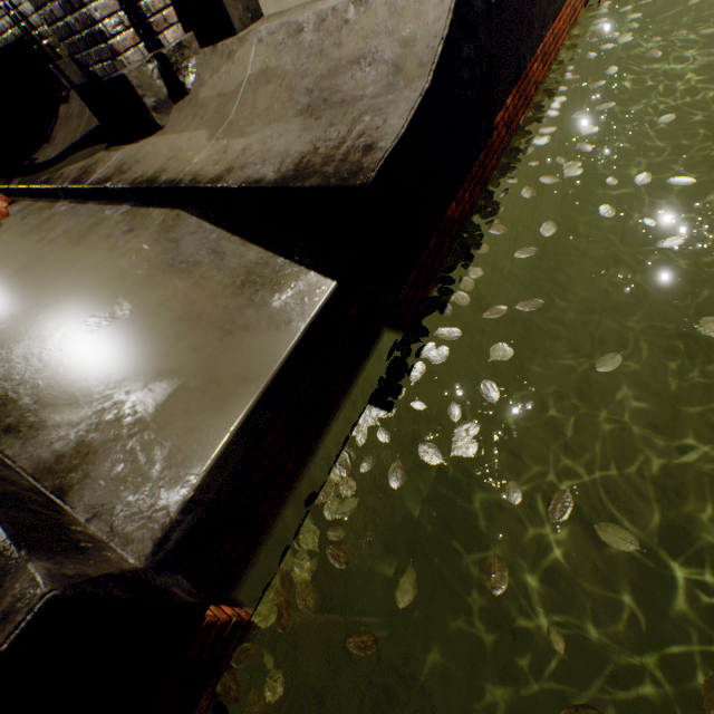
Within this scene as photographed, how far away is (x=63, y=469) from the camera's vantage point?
1510 millimetres

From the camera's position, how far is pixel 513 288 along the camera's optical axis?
5355 millimetres

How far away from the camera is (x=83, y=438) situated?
157 cm

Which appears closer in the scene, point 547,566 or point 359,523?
point 359,523

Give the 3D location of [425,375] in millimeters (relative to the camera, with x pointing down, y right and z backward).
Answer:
(155, 578, -3006)

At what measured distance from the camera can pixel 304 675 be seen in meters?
2.41

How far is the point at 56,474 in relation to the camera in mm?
1501

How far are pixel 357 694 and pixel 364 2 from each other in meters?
5.65

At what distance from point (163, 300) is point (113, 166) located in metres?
1.84

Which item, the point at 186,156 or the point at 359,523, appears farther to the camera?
the point at 359,523

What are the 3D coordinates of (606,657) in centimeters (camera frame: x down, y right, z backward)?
(333, 276, -395)

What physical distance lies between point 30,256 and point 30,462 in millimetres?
1975

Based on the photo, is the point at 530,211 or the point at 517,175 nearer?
the point at 517,175

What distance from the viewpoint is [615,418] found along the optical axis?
5.27 meters

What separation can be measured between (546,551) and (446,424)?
7.46 feet

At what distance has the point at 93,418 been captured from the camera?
1616 millimetres

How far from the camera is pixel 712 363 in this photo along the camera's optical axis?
5461mm

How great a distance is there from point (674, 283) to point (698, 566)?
4547 millimetres

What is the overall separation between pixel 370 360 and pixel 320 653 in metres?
2.13

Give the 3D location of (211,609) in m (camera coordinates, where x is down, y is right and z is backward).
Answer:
(1.11, -0.64, -1.57)

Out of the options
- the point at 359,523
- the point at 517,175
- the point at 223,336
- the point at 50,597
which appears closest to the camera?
the point at 50,597

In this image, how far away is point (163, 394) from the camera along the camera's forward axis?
1.64m

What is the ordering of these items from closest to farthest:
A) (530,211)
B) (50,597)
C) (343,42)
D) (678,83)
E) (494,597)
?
1. (50,597)
2. (343,42)
3. (494,597)
4. (530,211)
5. (678,83)
